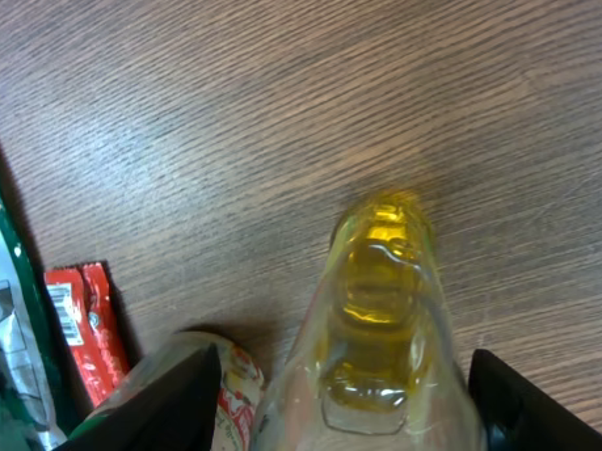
does the gripper need to shift right to line up with the barcode at [57, 289]
Return a boolean.
False

If the gripper moves 50 mm in the direction it points, is it still short of the barcode at [57, 289], or not? Return a boolean.
True

